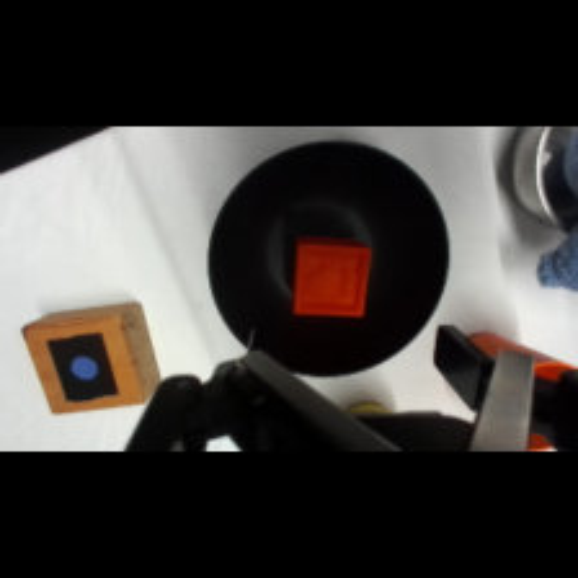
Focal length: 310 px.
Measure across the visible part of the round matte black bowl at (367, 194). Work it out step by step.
Actual size ≈ 17.2 cm
Edges: (225, 205), (433, 308)
Apparent size = √((433 - 225)² + (308 - 205)²) = 232 px
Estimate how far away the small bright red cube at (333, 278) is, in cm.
21.7
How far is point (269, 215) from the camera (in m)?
0.270
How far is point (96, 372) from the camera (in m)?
0.275
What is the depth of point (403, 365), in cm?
31.8
